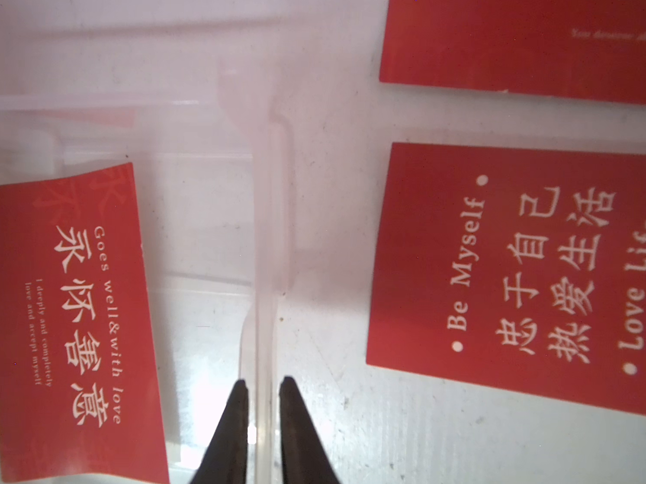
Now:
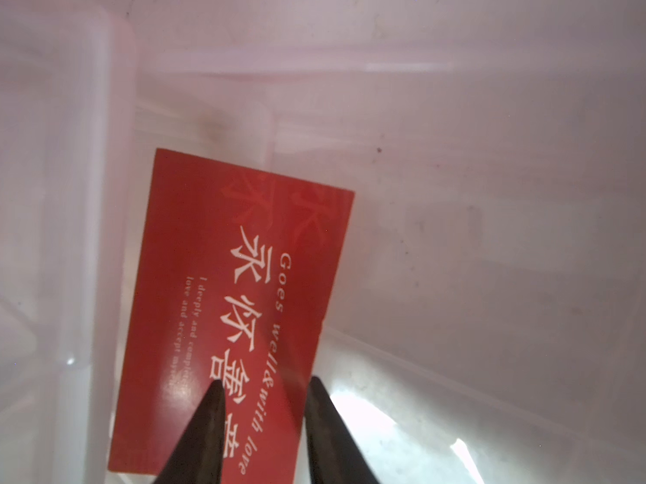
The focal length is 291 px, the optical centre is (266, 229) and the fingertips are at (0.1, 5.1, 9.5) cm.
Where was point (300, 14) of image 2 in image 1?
[63, 67]
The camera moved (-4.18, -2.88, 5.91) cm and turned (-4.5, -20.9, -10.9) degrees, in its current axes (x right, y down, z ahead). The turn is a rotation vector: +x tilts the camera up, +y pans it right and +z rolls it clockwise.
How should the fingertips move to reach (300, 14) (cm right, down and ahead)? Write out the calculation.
In image 1: (63, 67)
Lens distortion: small
Without the rotation = (63, 67) rotated by (4.5, 20.9, 10.9) degrees = (218, 39)
Shift in x = 218 - 300 = -82 px
Pixels from centre = 218 - 266 = -48 px
Depth = (focal length · move right - pixels from centre · move ahead) / shift = (291 · (-4.18) - (-48) · 5.91) / (-82) = (-1216.38 - (-283.68)) / (-82) = -932.7 / (-82) = 11.4 cm
Right of the camera ≈ 1.3 cm
Down from the camera ≈ -7.8 cm
Offset = (right, down, depth) - fingertips = (1.3, -7.8, 11.4) - (0.1, 5.1, 9.5) = (1.2, -12.9, 1.9) cm
Between the fingers? no
